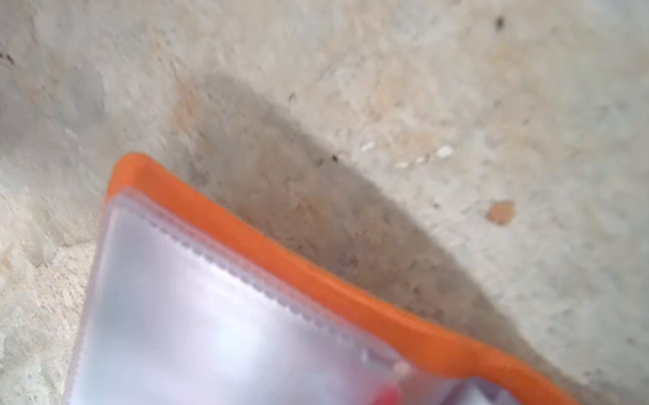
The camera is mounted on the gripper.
Let me know the depth of pixel 497,18. In m, please. Answer in JSON. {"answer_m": 0.076}
Let me know the depth of pixel 581,345. In m, please. Answer in JSON. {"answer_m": 0.072}
Let me know the depth of pixel 561,272. In m, please. Answer in JSON. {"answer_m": 0.073}
Let me know the depth of pixel 16,59. In m, please. Answer in JSON. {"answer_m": 0.139}
Let me know the depth of pixel 403,53. In m, please. Answer in JSON. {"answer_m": 0.083}
Let me know the depth of pixel 511,115. In m, please. Answer in JSON. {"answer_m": 0.076}
